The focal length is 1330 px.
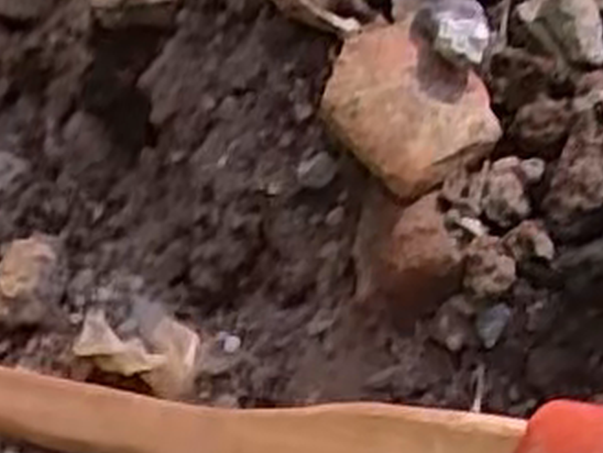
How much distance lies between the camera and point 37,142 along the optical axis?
3.092 feet

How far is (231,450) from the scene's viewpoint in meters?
0.595

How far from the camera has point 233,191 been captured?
70.1 cm

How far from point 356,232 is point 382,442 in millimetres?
143

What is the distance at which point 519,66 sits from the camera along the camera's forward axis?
652mm

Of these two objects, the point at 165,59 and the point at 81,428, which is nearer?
the point at 81,428

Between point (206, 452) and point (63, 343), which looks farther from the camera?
point (63, 343)

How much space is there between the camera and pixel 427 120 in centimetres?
62.4

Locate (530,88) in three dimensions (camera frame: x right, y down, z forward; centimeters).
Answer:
(11.1, -6.7, 64.8)

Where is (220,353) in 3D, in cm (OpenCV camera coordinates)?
(-4.2, 6.6, 69.4)

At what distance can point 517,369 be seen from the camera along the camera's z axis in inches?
23.58

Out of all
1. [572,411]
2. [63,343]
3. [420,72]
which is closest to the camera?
[572,411]

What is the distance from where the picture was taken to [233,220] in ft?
2.305

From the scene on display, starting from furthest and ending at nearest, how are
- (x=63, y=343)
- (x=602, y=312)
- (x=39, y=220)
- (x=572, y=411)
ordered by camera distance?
(x=39, y=220)
(x=63, y=343)
(x=602, y=312)
(x=572, y=411)

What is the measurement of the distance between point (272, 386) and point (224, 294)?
0.072m

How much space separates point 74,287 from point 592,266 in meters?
0.328

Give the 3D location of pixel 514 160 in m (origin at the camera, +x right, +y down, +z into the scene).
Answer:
(0.099, -0.031, 0.617)

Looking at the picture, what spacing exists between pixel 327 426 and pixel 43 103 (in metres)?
0.436

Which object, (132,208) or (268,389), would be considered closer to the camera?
(268,389)

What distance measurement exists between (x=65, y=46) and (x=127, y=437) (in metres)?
0.330

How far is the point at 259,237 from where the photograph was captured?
69.9 cm

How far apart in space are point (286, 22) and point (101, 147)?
238mm

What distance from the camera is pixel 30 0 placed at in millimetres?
929
